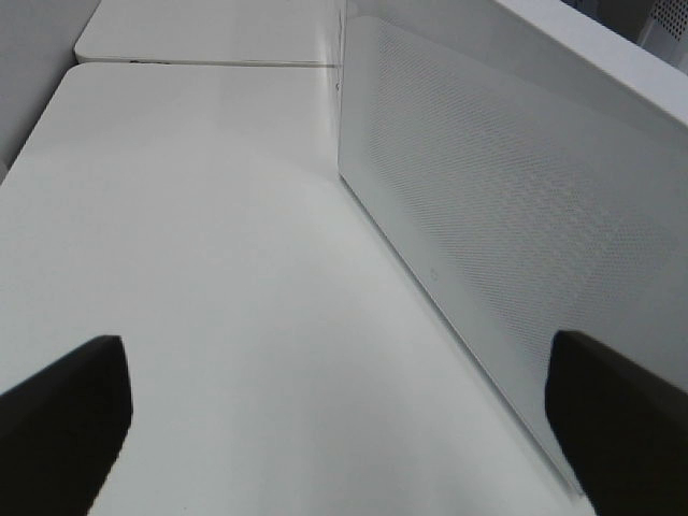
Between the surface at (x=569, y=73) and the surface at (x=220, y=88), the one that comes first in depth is the surface at (x=569, y=73).
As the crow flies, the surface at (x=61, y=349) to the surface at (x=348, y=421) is 22.3 cm.
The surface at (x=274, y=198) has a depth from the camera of 52.1 cm.
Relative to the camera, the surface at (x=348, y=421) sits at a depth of 36.9 cm.
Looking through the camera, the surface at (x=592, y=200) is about 24.9 cm away.
